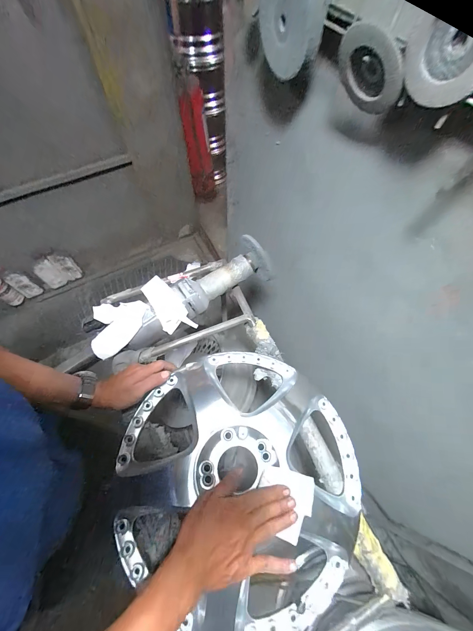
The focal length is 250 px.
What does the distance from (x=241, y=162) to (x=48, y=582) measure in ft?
3.26

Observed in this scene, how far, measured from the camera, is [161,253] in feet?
4.97

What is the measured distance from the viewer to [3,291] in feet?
3.93

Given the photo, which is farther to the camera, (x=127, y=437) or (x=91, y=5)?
(x=91, y=5)

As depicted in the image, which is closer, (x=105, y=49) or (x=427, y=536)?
(x=427, y=536)

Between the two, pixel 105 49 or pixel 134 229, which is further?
pixel 134 229

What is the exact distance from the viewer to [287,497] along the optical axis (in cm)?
39.2

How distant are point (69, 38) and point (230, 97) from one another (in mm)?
578

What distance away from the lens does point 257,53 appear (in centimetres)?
46.8

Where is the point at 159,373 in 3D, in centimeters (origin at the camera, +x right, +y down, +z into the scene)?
(-15.4, 11.5, 49.4)

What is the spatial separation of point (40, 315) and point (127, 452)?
1220 mm

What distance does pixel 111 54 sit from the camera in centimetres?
83.2

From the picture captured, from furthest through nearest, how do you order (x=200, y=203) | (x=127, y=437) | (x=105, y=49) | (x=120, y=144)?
(x=200, y=203), (x=120, y=144), (x=105, y=49), (x=127, y=437)

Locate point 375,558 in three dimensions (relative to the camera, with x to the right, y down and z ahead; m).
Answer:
(0.232, 0.406, 0.416)

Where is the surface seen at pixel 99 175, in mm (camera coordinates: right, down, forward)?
(-657, -673, 1197)

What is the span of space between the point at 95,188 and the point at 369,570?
1.63m

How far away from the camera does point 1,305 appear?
1.22 metres

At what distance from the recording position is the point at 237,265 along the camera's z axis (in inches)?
23.78

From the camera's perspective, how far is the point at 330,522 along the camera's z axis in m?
0.53

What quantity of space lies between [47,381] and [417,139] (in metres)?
0.67

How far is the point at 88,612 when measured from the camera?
37.7 cm

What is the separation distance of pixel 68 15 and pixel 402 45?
3.346ft

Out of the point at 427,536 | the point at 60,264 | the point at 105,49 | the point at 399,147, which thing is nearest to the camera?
the point at 399,147
